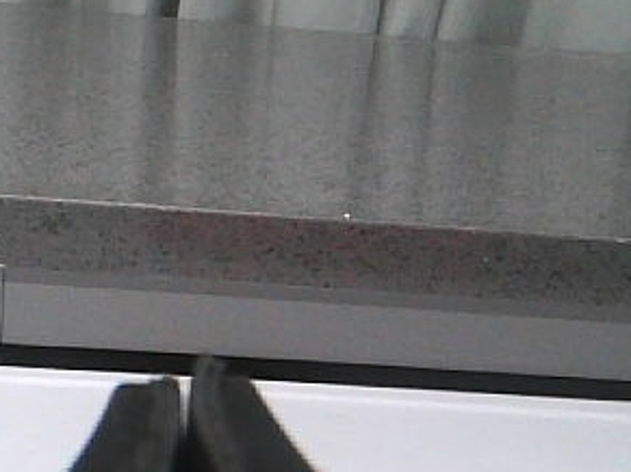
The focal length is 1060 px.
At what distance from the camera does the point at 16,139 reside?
624mm

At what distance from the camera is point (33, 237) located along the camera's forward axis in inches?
21.10

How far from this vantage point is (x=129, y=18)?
1.122 metres

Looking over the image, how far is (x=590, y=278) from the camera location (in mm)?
596

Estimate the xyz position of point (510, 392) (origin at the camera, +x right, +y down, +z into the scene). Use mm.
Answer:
(109, 89, 627)

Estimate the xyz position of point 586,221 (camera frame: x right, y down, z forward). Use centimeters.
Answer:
(14.7, -0.8, 60.9)

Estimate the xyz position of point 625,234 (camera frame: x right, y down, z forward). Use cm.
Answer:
(16.4, -0.1, 59.7)

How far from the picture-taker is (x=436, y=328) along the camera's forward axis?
23.62 inches

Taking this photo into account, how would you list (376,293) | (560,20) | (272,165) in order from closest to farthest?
1. (376,293)
2. (272,165)
3. (560,20)

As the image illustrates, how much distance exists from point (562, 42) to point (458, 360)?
2.460ft

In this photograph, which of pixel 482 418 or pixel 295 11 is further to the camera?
pixel 295 11

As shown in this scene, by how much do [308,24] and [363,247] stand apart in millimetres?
683

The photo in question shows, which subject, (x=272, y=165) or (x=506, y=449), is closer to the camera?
(x=506, y=449)

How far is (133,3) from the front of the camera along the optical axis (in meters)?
1.169

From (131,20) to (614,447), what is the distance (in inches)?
28.22

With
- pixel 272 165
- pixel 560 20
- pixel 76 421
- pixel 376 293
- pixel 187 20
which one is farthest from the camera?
pixel 560 20

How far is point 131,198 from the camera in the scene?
1.805 feet

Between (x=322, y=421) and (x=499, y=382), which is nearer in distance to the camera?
(x=322, y=421)

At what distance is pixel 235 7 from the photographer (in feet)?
3.954

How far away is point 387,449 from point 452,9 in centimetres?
78.6

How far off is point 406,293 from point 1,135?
0.855ft

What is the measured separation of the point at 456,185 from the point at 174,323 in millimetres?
192

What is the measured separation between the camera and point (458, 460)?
54.3 centimetres
